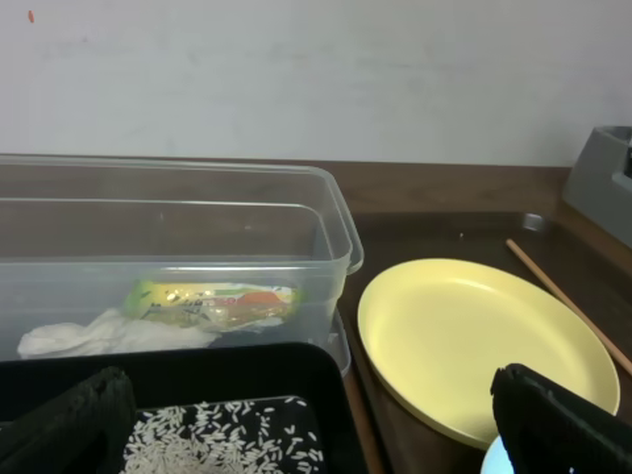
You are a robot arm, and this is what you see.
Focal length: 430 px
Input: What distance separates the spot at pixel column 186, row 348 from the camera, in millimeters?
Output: Roughly 266 millimeters from the viewpoint.
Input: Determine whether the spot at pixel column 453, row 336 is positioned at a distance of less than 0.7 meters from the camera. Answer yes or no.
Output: Yes
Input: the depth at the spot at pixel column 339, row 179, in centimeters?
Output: It's about 56.1 centimeters away.
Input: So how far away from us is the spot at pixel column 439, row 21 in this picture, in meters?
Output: Roughly 0.536 meters.
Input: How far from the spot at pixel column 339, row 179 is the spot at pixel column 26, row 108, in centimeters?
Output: I get 39.3 centimeters.
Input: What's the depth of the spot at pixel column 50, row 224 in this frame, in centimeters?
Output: Close to 33.2 centimeters.
